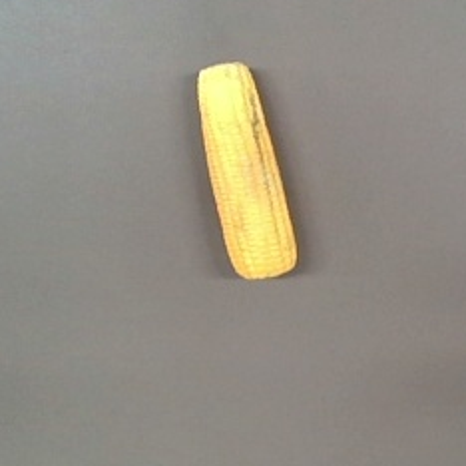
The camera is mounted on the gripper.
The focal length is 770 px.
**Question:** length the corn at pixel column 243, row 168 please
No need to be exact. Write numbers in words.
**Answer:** Fifteen centimetres.

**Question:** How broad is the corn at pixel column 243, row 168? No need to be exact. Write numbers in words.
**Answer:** Five centimetres.

